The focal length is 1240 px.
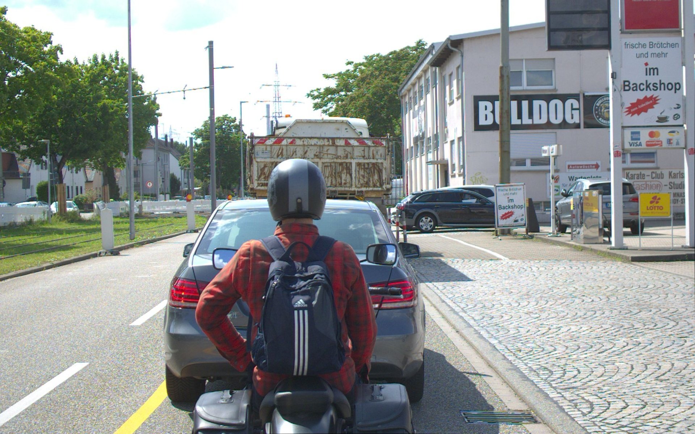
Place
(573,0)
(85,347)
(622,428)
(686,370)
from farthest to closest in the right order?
(573,0) → (85,347) → (686,370) → (622,428)

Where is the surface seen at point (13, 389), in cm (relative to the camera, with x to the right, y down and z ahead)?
(-261, 138, 973)

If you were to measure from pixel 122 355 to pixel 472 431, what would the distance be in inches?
179

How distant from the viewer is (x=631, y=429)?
7.82 meters

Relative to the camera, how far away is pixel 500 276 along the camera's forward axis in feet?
69.2

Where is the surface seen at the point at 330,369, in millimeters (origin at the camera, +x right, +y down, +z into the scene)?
(-54, 575, 4585)

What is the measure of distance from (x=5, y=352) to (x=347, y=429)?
8.06m

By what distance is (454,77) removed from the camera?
2330 inches

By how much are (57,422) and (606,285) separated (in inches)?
451

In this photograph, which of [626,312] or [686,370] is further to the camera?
[626,312]

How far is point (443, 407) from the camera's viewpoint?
8.90m

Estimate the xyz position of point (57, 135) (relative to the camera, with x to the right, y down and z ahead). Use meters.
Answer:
(-17.03, -4.54, 73.32)

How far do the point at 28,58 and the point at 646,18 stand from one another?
42.3 m

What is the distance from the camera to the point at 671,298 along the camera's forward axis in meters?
16.0

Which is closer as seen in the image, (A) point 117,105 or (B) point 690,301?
(B) point 690,301

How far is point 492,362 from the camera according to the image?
11322 millimetres

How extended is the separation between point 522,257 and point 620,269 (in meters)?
4.18

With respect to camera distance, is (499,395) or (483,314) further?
(483,314)

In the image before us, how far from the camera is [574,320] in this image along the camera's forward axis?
13927 mm

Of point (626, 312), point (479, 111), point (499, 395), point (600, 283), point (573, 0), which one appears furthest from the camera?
point (479, 111)

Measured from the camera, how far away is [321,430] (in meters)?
4.52

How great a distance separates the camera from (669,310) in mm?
14550

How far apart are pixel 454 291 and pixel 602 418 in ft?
33.9
